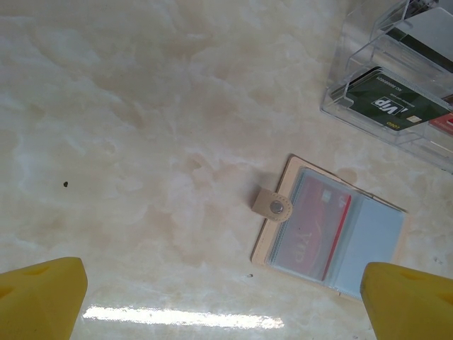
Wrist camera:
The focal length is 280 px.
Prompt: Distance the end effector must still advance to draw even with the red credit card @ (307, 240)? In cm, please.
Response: 13.3 cm or so.

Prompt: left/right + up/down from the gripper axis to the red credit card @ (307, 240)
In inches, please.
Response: Move the gripper 3.0 in right and 3.8 in down.

